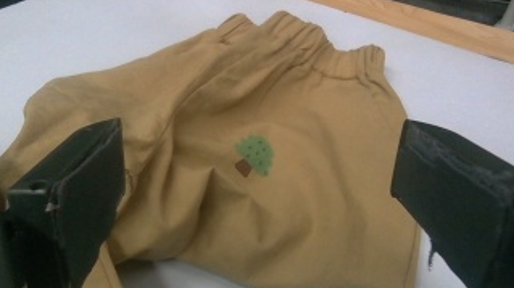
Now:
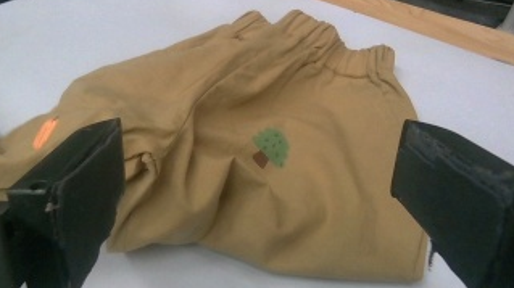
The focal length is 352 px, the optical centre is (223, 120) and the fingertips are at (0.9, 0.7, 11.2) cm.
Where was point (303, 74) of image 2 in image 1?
[290, 77]
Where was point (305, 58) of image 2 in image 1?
[291, 60]
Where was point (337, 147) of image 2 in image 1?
[324, 153]
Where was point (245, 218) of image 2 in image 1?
[226, 231]
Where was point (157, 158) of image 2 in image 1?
[133, 174]
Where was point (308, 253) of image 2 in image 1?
[292, 267]
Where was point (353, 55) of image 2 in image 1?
[342, 56]
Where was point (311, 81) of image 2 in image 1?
[298, 84]
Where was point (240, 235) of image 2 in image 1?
[221, 249]
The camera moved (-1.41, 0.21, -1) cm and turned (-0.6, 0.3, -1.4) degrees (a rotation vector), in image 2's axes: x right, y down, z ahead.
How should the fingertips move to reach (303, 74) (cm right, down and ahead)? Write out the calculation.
Same point in image 1: (290, 77)
Lens distortion: small
Corrected for the turn = (290, 77) rotated by (0.6, -0.3, 1.4) degrees = (289, 75)
Parallax in x = 289 - 303 = -14 px
Pixels from centre = 289 - 223 = 66 px
Depth = (focal length × move right - pixels from centre × move ahead) / parallax = (352 × (-1.41) - 66 × (-1)) / (-14) = (-496.32 - (-66)) / (-14) = -430.32 / (-14) = 30.7 cm
Right of the camera = (x - centre x) × depth / focal length = (303 - 223) × 30.7 / 352 = 7.0 cm
Down from the camera = (y - centre y) × depth / focal length = (74 - 120) × 30.7 / 352 = -4.0 cm
Offset = (right, down, depth) - fingertips = (7.0, -4.0, 30.7) - (0.9, 0.7, 11.2) = (6.1, -4.7, 19.5) cm
Would the fingertips close on that exact spot? no
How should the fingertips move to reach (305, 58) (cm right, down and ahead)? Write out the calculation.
Same point in image 1: (291, 60)
Lens distortion: small
Corrected for the turn = (291, 60) rotated by (0.6, -0.3, 1.4) degrees = (291, 58)
Parallax in x = 291 - 305 = -14 px
Pixels from centre = 291 - 223 = 68 px
Depth = (focal length × move right - pixels from centre × move ahead) / parallax = (352 × (-1.41) - 68 × (-1)) / (-14) = (-496.32 - (-68)) / (-14) = -428.32 / (-14) = 30.6 cm
Right of the camera = (x - centre x) × depth / focal length = (305 - 223) × 30.6 / 352 = 7.1 cm
Down from the camera = (y - centre y) × depth / focal length = (58 - 120) × 30.6 / 352 = -5.4 cm
Offset = (right, down, depth) - fingertips = (7.1, -5.4, 30.6) - (0.9, 0.7, 11.2) = (6.2, -6.1, 19.4) cm
Would the fingertips close on that exact spot? no
